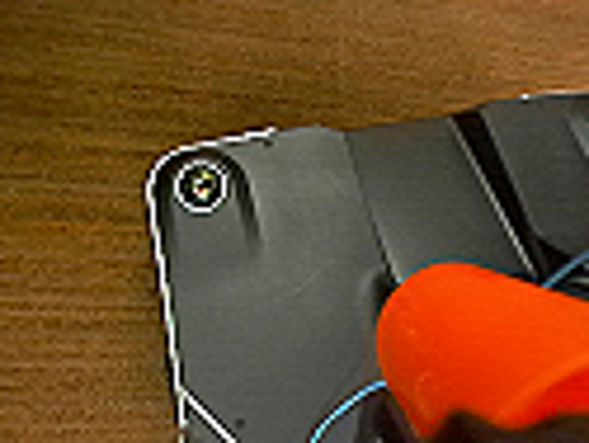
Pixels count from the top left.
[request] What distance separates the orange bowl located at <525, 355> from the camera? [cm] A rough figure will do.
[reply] 10 cm
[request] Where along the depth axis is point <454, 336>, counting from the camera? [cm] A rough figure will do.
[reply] 13 cm
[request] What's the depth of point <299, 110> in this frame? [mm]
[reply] 605 mm
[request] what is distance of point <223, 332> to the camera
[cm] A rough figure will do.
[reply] 41 cm
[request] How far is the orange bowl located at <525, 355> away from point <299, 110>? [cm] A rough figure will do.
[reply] 54 cm
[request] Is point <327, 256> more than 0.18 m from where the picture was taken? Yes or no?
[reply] Yes
